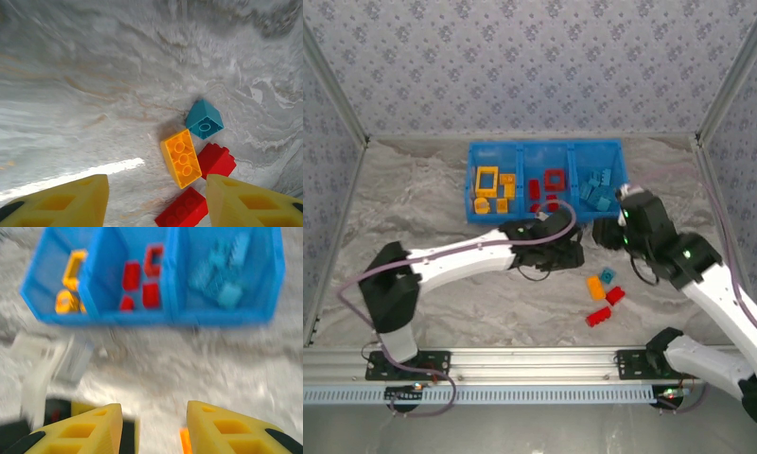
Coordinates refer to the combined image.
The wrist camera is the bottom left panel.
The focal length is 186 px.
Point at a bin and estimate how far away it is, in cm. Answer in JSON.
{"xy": [222, 317], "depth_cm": 29.0}
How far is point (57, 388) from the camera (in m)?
0.40
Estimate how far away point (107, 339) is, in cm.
40.4
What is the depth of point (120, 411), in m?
0.09
